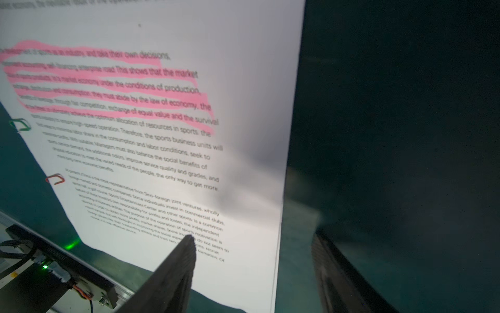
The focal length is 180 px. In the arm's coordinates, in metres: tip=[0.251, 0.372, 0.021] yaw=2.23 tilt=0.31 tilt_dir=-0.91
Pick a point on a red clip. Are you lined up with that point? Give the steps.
Red clip: pixel (56, 175)
Where the gripper would land: (257, 228)
Gap right in the image ~ -0.185 m
Gap up in the image ~ -0.006 m (measured parallel to the ground, though from here the point appears above the landing spot)
Image right, in the arm's axes = (cos(yaw), sin(yaw)) = (cos(2.23), sin(2.23)) = (-0.612, 0.790)
Image up, in the arm's axes = (-sin(yaw), cos(yaw)) = (-0.790, -0.612)
Move = gap right * image right + gap up * image up = -0.185 * (-0.612, 0.790) + (-0.006) * (-0.790, -0.612) = (0.118, -0.142) m
Goal = tip + move = (0.251, 0.372) + (0.118, -0.142) = (0.369, 0.230) m
Distance to move = sqrt(0.118**2 + (-0.142)**2) = 0.185 m
Lined up (within 0.02 m)? 0.185 >= 0.02, so no
